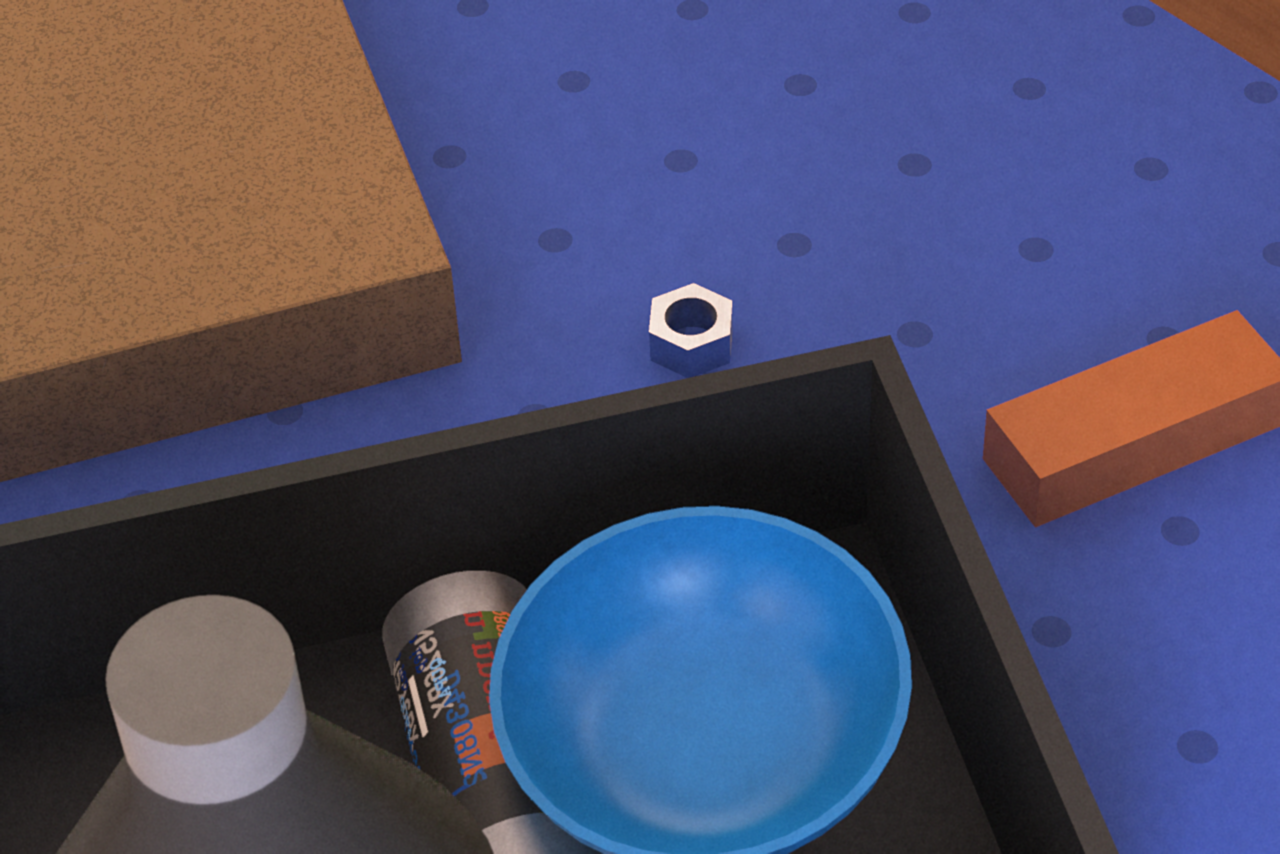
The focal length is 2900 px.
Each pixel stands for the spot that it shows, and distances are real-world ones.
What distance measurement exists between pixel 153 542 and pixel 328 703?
0.245 ft

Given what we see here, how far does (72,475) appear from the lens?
90.6 cm

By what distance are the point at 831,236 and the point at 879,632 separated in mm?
227

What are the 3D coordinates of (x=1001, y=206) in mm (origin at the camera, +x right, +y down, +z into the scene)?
(121, -74, 972)

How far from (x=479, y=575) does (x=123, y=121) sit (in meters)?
0.23

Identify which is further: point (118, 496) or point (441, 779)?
point (118, 496)

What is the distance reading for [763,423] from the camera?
83.3 cm

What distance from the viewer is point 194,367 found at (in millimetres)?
895

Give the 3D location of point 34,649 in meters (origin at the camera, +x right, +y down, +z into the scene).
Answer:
(-0.172, 0.063, 0.824)

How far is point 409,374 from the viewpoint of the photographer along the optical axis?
3.044ft

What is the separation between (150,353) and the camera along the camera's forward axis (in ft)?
2.90

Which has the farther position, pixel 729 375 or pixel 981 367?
pixel 981 367

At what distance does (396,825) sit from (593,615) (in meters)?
0.30

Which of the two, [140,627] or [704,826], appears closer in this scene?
[140,627]

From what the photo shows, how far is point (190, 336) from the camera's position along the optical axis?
88.5 cm

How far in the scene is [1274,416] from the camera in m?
0.90

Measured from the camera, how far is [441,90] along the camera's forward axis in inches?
40.19
